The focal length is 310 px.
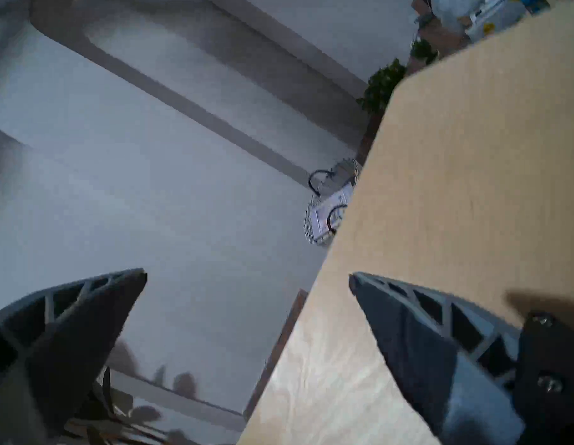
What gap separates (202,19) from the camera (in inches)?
64.91

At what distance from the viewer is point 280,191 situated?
5.390 ft

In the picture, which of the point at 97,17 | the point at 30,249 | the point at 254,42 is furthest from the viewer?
the point at 254,42

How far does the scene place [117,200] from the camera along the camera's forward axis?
146.0 centimetres

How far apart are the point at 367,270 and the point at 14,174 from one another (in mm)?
1713

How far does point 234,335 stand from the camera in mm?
1729

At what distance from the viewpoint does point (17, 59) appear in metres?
1.087

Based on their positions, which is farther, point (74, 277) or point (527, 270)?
point (74, 277)

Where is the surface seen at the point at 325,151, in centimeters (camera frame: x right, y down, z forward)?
(25.6, -45.0, 198.0)

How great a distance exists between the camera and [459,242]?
0.773 ft

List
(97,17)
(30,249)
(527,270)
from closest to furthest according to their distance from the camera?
1. (527,270)
2. (30,249)
3. (97,17)

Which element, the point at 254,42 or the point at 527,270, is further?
the point at 254,42

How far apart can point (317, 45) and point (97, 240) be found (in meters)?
1.654

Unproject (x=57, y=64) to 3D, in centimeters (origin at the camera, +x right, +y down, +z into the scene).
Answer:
(-106.4, -72.4, 116.8)

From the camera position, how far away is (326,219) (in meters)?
1.328

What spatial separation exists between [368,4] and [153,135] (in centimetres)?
170.3

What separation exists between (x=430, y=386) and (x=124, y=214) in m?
1.641

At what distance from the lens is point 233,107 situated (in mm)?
1729

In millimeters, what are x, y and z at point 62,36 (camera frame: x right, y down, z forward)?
(-1209, -999, 1330)

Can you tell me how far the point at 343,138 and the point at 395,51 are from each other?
2.323 ft

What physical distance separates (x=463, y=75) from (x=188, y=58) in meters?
1.703

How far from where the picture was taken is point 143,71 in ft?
4.977

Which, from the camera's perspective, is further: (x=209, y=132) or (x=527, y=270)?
(x=209, y=132)
